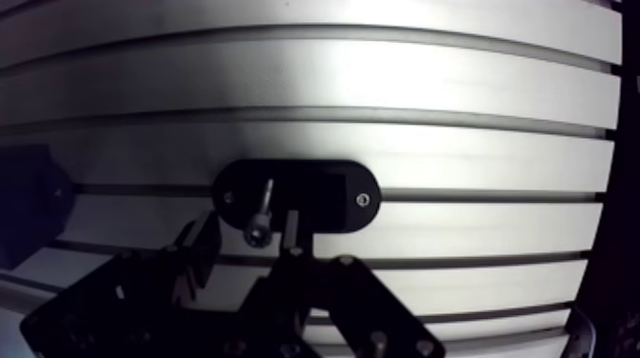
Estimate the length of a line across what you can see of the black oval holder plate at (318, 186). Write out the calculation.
Real size: about 10.4 cm
Opposite edges: (211, 195), (381, 197)
Apparent size = sqrt((381 - 211)^2 + (197 - 195)^2) = 170 px
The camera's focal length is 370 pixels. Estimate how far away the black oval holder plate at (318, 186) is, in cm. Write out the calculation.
Distance = focal length * real size / apparent size = 370 * 10.4 / 170 = 22.6 cm
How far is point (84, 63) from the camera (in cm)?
20.6
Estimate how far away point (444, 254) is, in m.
0.239
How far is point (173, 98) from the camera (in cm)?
21.3
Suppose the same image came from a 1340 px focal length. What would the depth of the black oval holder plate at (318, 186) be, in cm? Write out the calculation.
Distance = focal length * real size / apparent size = 1340 * 10.4 / 170 = 82.0 cm
